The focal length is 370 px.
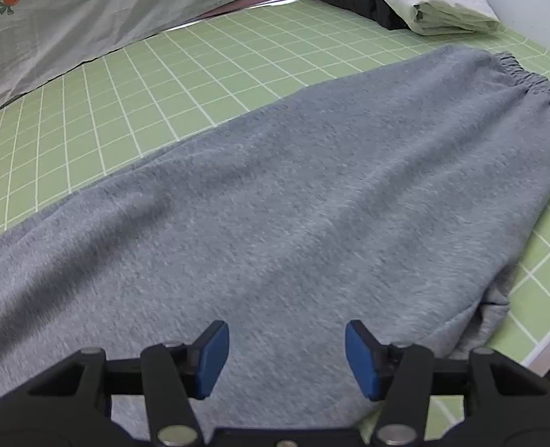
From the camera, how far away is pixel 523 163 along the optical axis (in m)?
0.261

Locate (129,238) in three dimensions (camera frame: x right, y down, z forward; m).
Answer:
(-0.107, 0.010, 0.262)

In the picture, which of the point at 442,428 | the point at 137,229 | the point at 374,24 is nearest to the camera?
the point at 442,428

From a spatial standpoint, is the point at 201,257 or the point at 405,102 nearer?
the point at 201,257

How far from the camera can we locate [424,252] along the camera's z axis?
224 millimetres

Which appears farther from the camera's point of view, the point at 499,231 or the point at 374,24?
the point at 374,24

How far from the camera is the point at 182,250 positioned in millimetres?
251

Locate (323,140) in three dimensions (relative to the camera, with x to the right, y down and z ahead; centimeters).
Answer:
(4.0, -7.0, 31.0)

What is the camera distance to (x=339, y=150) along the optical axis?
0.984ft

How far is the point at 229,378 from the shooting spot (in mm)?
188

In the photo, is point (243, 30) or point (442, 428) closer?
point (442, 428)

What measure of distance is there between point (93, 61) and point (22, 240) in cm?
42.2

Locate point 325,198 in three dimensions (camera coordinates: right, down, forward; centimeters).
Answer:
(3.6, -1.8, 26.3)

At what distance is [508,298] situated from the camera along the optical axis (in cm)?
20.6

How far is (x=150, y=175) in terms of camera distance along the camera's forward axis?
0.292 metres

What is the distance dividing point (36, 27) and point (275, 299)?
0.614m

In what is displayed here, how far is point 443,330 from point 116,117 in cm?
39.0

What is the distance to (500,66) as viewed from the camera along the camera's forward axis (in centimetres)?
36.0

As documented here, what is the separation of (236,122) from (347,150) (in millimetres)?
104

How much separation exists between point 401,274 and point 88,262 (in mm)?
212

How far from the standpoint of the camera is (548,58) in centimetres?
47.2

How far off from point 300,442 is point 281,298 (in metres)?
0.165

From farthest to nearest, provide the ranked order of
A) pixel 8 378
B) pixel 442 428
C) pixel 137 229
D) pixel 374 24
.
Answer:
pixel 374 24 > pixel 137 229 > pixel 8 378 > pixel 442 428
